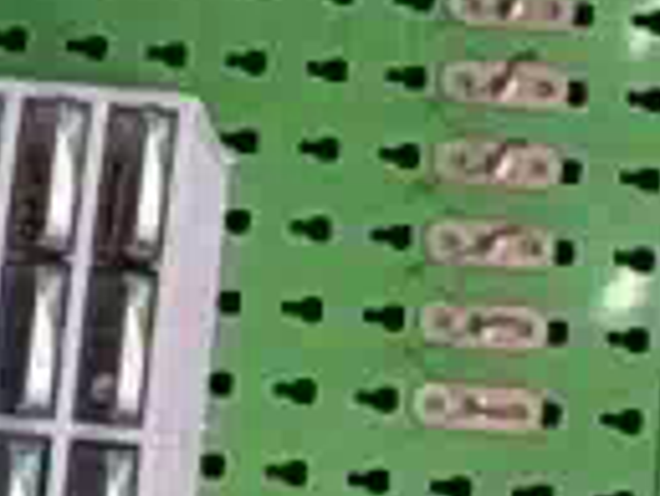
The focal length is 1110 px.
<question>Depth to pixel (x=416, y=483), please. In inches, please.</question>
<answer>29.4 inches</answer>
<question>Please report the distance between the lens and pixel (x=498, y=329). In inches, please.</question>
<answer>29.7 inches</answer>
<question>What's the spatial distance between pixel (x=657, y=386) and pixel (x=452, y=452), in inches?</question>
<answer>5.8 inches</answer>
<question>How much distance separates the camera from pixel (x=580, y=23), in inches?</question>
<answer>31.6 inches</answer>
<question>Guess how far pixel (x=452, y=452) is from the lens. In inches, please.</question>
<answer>29.5 inches</answer>
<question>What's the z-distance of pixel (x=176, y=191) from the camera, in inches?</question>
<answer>23.6 inches</answer>
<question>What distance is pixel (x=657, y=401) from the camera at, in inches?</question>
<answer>29.4 inches</answer>
